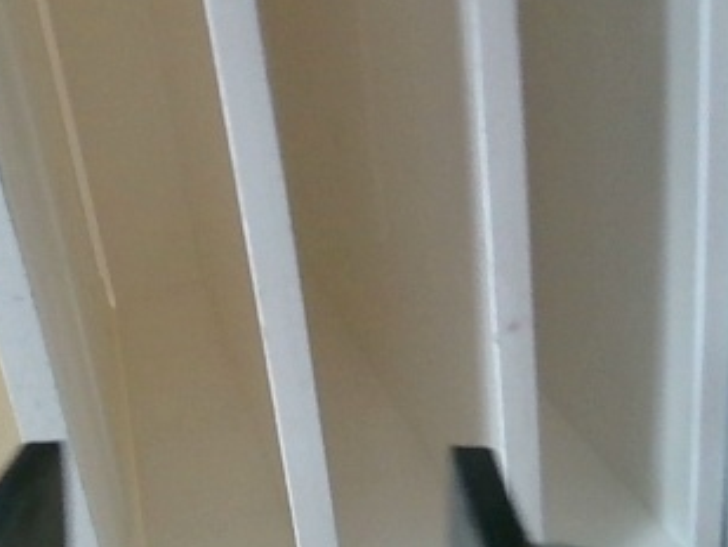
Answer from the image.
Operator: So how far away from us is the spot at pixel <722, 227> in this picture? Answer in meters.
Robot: 0.278
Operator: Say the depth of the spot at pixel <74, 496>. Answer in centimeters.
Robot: 24.9
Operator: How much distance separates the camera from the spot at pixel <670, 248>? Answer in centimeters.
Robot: 29.5
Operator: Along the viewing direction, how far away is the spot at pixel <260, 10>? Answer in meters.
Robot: 0.214
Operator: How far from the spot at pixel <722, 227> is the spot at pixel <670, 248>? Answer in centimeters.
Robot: 2.1
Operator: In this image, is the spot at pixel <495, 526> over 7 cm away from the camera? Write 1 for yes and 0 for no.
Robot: 1
